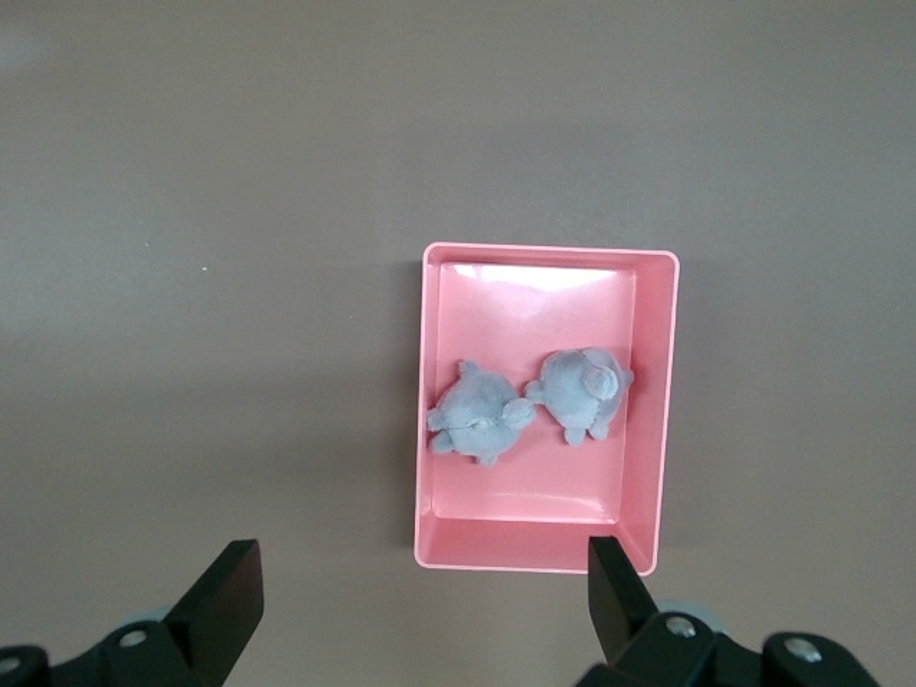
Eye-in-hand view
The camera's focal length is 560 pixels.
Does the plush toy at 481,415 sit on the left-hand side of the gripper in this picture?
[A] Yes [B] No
[B]
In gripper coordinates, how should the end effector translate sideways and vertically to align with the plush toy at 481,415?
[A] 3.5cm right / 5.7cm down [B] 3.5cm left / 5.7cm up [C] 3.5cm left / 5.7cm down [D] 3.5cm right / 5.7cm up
[A]
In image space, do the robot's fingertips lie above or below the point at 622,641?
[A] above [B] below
[A]
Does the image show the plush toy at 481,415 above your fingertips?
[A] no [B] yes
[B]
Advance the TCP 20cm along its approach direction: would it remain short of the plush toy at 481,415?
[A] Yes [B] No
[A]
